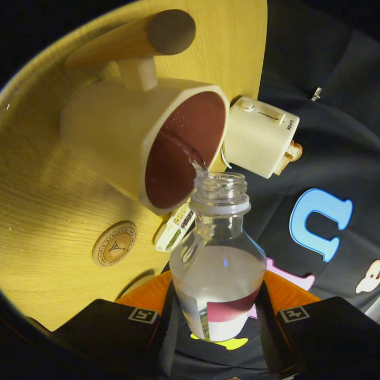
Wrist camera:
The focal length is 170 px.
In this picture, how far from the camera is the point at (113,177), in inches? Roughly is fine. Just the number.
3
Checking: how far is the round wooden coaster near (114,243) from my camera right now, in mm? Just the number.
229
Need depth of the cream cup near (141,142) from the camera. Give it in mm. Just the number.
57
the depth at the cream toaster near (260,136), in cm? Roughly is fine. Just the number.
32
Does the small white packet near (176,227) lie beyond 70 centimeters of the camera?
No
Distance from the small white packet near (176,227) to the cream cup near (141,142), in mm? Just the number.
345
